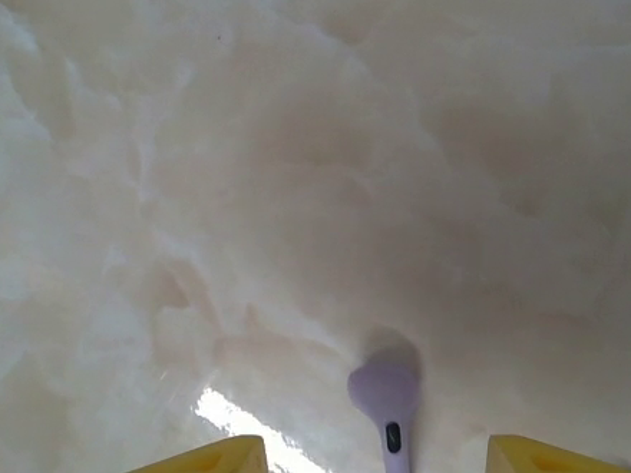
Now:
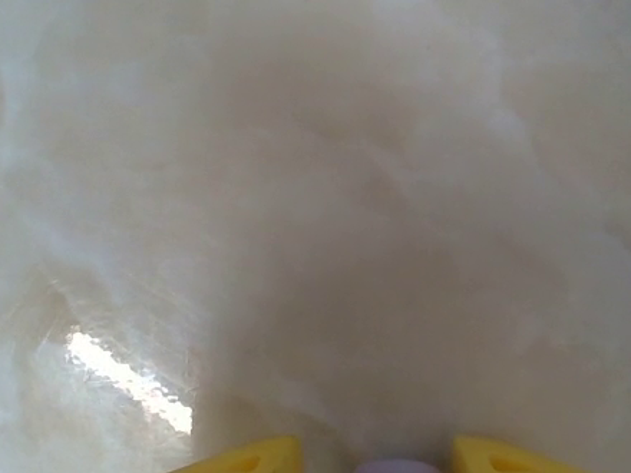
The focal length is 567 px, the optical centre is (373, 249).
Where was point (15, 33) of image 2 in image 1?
[145, 128]
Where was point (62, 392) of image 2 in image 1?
[175, 337]
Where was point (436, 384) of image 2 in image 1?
[402, 317]
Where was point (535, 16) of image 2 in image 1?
[434, 76]
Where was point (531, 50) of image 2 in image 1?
[435, 96]
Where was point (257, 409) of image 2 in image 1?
[290, 341]
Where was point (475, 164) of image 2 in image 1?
[409, 170]
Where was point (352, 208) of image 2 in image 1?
[336, 206]
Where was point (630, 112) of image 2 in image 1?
[504, 125]
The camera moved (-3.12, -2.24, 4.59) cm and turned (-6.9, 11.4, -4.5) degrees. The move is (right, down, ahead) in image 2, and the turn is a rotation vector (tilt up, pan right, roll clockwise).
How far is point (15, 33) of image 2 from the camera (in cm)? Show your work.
Match in image 1: (145, 128)
Lens distortion: small
Without the rotation = (145, 128) rotated by (6.9, -11.4, 4.5) degrees = (3, 11)
Parallax in y = 11 − 33 = -22 px
Pixels from centre = 11 − 249 = -238 px
Depth = (focal length × move down − pixels from centre × move ahead) / parallax = (567 × (-2.24) − (-238) × 4.59) / (-22) = (-1270.08 − (-1092.42)) / (-22) = -177.66 / (-22) = 8.1 cm
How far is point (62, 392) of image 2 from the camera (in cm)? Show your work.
Match in image 1: (175, 337)
Lens distortion: small
Without the rotation = (175, 337) rotated by (6.9, -11.4, 4.5) degrees = (36, 251)
Parallax in y = 251 − 392 = -141 px
Pixels from centre = 251 − 249 = 2 px
Depth = (focal length × move down − pixels from centre × move ahead) / parallax = (567 × (-2.24) − 2 × 4.59) / (-141) = (-1270.08 − 9.18) / (-141) = -1279.26 / (-141) = 9.1 cm
